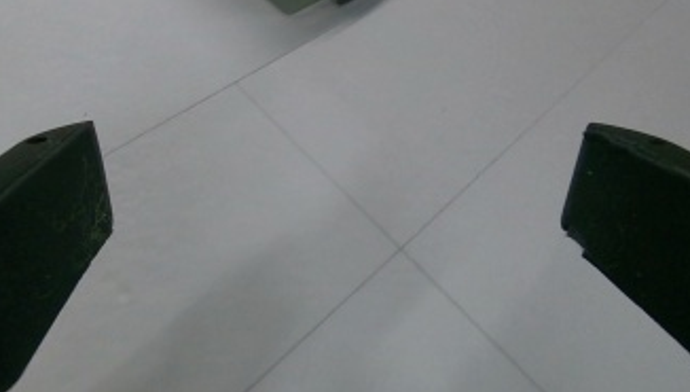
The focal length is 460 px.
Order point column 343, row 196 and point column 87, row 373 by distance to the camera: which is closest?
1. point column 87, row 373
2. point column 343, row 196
1
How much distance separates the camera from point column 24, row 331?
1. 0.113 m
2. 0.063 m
2
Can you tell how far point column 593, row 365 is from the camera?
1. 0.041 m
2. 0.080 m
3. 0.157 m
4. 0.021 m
3
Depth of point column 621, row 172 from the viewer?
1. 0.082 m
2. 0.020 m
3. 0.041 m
1
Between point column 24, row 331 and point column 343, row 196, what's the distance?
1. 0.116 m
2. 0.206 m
1
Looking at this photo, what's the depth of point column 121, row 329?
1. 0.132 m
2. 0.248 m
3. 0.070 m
1
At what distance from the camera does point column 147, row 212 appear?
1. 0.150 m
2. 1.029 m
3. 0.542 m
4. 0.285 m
1
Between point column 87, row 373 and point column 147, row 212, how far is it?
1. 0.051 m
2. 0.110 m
1
